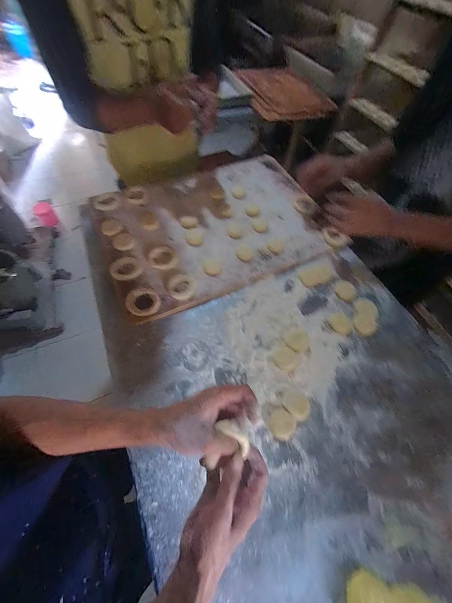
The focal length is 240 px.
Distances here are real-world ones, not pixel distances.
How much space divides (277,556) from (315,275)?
1.673 feet

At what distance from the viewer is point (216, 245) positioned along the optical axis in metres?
0.610

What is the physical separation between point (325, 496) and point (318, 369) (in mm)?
194

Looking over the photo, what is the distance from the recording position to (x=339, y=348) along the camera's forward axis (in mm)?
493

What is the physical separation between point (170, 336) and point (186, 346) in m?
0.039

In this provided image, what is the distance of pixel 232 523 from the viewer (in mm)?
258

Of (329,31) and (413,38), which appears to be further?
(329,31)

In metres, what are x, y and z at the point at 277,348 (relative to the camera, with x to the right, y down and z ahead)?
(0.101, 0.093, 0.476)

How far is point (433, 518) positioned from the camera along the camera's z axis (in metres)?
0.368

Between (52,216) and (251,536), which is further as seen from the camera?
(52,216)

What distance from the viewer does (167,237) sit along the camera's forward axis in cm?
59.9

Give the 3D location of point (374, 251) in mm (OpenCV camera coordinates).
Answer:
(444, -150, 718)

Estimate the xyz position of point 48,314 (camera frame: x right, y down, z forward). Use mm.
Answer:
(-1072, 80, 1447)

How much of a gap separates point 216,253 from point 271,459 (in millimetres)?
439

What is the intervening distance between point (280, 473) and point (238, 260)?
431 millimetres

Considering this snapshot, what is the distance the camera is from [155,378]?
438 millimetres

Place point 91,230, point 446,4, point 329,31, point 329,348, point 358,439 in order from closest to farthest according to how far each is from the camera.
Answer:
point 358,439, point 329,348, point 91,230, point 446,4, point 329,31

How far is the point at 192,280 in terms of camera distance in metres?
0.549

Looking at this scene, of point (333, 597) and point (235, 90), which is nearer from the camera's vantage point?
point (333, 597)

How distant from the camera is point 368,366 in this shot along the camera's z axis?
482 millimetres

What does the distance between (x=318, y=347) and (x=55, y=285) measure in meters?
1.696

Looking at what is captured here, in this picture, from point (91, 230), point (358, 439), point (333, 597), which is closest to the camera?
point (333, 597)

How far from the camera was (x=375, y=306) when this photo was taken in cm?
55.2
